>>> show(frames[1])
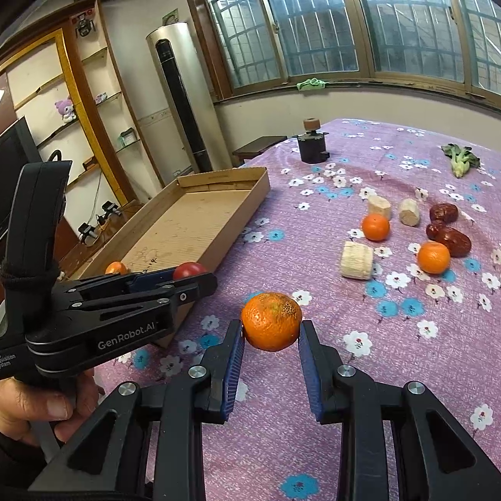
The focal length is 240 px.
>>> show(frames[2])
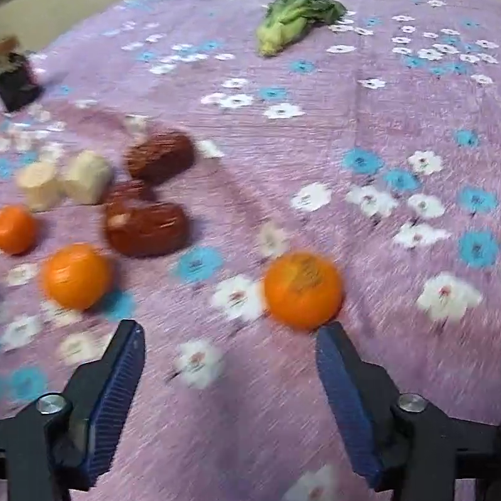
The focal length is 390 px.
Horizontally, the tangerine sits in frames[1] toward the right.
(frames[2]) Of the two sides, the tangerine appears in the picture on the left.
